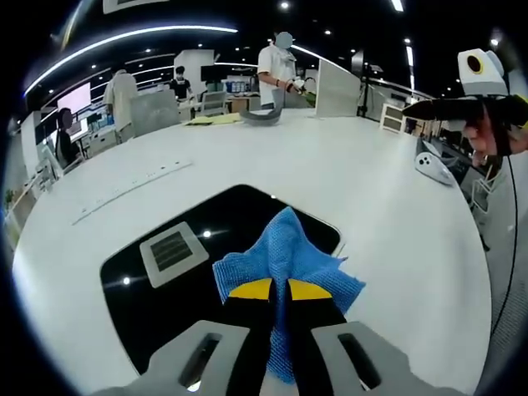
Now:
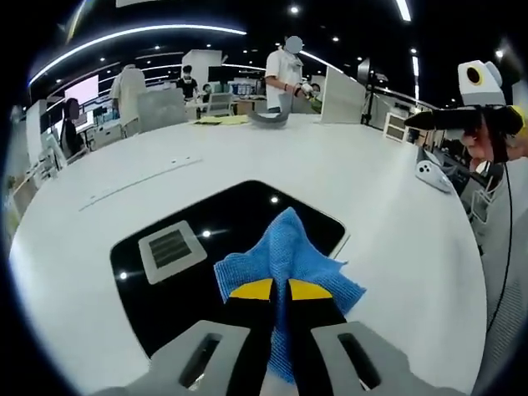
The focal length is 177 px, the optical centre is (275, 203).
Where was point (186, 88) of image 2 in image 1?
[179, 89]
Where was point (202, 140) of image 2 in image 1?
[194, 142]
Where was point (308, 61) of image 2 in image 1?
[301, 55]
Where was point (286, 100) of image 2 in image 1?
[279, 96]
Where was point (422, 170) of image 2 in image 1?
[422, 162]
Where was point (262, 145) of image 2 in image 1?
[255, 144]
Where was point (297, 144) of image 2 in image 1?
[290, 140]
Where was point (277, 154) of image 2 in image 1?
[270, 153]
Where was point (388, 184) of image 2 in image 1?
[385, 178]
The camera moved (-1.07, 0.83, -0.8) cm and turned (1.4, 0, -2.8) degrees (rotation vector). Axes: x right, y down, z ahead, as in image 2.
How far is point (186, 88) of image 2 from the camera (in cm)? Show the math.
Match in image 1: (179, 89)
Lens distortion: too large to triangulate
Depth by eye ≈ 300.1 cm
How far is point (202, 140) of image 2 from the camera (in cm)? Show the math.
Match in image 1: (194, 142)
Lens distortion: too large to triangulate
Depth by eye ≈ 46.2 cm
